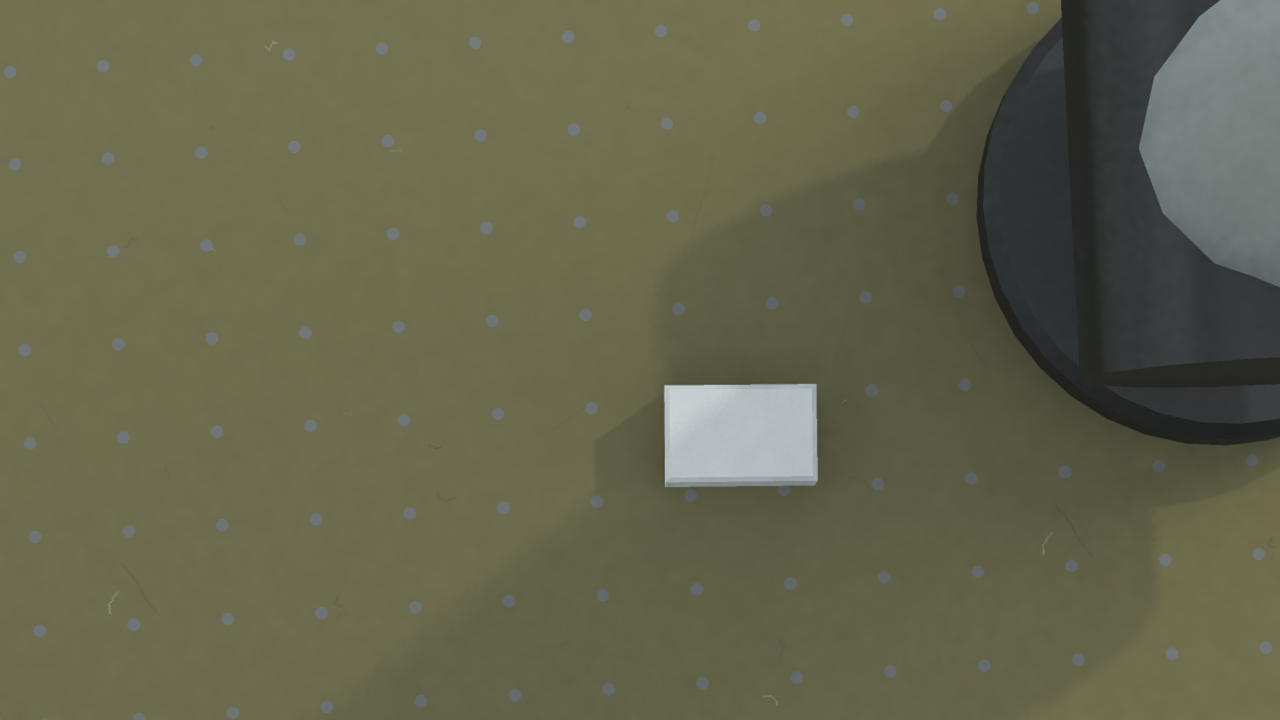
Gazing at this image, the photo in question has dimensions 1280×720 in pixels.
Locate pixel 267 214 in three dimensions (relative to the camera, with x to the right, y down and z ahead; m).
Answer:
(-0.103, -0.040, 1.399)

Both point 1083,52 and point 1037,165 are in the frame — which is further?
point 1037,165

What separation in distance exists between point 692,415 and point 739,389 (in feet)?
0.048

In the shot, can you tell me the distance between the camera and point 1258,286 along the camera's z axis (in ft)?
4.015

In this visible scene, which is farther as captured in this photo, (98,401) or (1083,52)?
(98,401)

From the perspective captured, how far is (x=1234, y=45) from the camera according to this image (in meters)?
1.133

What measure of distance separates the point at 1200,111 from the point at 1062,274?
202mm

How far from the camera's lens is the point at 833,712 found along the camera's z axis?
138.8 centimetres

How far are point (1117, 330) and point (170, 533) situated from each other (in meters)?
0.293

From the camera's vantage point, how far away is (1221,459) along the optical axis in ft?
4.573

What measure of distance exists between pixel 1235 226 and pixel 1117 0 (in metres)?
0.089

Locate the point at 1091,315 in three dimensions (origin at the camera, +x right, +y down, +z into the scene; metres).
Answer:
(0.113, -0.011, 1.261)

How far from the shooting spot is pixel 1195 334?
123.0cm

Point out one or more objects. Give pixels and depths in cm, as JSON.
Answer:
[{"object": "block", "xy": [740, 435], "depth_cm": 136.7}]

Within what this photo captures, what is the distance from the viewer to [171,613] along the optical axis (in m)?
1.391

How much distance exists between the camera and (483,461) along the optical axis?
139.4cm

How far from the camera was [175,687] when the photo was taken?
1.389 meters
